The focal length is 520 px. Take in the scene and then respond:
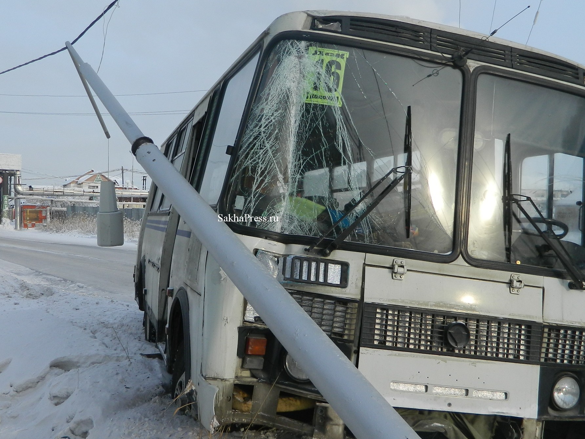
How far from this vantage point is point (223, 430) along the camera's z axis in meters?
3.23

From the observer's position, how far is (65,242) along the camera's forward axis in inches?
1139

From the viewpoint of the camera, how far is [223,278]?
9.40 feet

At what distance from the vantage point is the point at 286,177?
3023mm

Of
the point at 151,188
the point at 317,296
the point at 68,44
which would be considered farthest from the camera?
the point at 151,188

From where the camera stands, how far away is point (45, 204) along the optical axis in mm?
51772

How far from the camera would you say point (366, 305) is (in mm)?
2943

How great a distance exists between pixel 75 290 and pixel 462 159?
9.74 metres

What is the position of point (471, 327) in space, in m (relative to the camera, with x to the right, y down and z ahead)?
(1.00, 0.61, 3.02)

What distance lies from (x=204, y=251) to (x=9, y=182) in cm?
5680

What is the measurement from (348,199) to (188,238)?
129cm

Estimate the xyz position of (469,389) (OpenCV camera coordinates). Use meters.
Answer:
(0.99, 0.96, 3.02)

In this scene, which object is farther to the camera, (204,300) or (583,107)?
(583,107)

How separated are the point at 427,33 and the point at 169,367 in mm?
3173

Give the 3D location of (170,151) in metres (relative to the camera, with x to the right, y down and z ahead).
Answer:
(-1.64, -0.92, 6.86)

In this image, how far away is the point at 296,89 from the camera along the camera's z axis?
309 cm

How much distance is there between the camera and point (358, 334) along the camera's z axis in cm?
292

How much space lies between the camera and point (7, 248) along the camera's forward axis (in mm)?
23962

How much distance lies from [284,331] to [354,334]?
163cm

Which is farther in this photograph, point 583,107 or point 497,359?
point 583,107

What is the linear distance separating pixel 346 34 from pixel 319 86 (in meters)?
0.36

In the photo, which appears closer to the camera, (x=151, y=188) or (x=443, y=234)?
(x=443, y=234)

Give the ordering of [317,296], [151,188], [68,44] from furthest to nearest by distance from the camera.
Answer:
1. [151,188]
2. [68,44]
3. [317,296]
